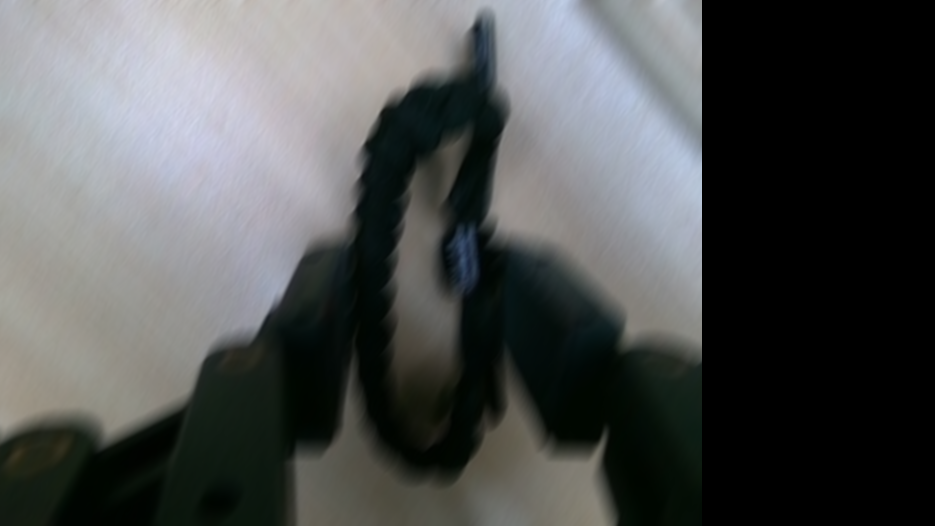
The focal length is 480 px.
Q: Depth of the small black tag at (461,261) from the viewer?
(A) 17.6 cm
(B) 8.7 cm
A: B
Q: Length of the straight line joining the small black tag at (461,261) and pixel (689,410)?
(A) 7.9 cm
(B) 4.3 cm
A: B
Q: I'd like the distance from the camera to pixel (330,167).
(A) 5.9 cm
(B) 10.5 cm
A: B
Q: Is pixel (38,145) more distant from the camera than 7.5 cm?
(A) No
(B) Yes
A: B
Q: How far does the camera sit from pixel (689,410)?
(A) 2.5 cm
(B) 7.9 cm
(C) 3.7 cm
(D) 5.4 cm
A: D
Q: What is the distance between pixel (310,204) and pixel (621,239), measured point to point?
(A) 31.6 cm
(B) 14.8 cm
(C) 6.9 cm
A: C
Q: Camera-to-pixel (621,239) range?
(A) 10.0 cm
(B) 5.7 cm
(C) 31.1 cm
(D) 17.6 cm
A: A
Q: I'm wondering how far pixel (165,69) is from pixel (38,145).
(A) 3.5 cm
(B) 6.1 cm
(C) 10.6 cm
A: A
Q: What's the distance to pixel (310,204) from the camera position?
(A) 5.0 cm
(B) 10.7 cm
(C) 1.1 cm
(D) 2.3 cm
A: B
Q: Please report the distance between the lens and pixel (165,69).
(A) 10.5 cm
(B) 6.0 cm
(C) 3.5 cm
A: A
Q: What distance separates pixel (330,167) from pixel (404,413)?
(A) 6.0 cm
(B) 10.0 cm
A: A
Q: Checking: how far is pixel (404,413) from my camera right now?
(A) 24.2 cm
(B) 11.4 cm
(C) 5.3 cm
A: B
